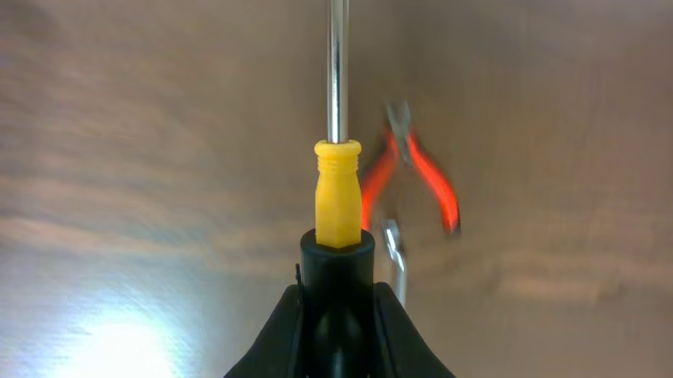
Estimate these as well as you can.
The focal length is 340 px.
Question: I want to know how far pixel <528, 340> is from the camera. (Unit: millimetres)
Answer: 275

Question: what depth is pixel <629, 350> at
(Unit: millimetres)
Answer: 293

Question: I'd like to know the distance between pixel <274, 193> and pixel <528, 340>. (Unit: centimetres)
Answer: 23.6

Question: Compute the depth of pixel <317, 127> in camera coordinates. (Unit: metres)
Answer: 0.250

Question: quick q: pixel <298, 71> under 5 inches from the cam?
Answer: No

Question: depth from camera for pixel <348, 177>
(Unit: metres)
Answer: 0.081

